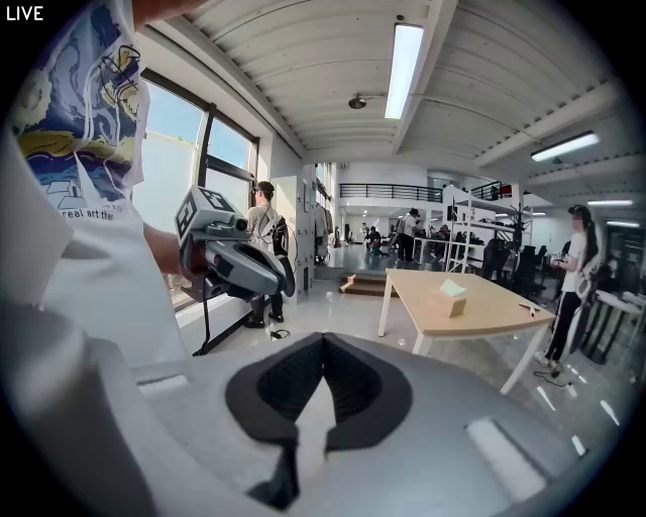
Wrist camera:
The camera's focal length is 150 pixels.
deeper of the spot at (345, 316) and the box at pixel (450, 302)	The spot at (345, 316)
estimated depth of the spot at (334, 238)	5.22 meters
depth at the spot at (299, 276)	2.18 meters
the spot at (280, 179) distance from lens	1.93 meters
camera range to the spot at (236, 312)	1.53 meters
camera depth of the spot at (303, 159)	2.95 meters
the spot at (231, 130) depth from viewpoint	1.48 meters
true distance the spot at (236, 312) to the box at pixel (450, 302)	1.89 meters
